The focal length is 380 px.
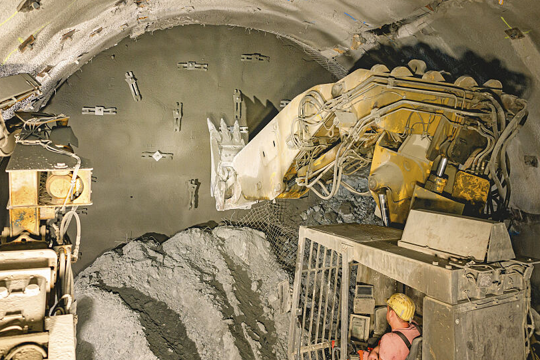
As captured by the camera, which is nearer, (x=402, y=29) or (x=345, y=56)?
(x=402, y=29)

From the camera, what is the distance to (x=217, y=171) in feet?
24.1

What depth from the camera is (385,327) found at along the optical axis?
4.92 meters

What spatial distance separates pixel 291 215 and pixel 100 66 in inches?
187

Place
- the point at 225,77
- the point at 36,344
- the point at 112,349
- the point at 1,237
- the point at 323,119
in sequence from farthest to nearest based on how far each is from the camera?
the point at 225,77 > the point at 112,349 > the point at 323,119 > the point at 1,237 > the point at 36,344

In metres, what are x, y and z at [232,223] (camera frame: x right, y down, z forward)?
(-0.78, 0.87, 7.81)

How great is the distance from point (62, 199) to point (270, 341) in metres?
3.91

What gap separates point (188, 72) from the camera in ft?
23.8

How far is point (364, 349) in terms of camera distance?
4.69 m

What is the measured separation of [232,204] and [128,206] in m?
1.98

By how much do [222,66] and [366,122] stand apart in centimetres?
444

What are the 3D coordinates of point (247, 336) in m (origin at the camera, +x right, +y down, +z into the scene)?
(-0.34, 2.25, 5.74)

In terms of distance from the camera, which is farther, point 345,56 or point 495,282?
point 345,56

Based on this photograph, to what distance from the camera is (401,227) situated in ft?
16.1

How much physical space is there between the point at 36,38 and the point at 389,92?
3.67m

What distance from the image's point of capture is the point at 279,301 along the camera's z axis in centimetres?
599

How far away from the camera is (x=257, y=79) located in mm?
7813

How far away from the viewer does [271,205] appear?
7929 mm

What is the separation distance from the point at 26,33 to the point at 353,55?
583 cm

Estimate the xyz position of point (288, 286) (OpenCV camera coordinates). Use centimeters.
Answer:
(25, 148, 551)

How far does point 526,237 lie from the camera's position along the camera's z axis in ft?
18.4

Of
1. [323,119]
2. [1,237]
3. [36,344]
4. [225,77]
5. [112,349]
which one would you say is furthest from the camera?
[225,77]

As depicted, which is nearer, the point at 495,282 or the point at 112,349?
the point at 495,282
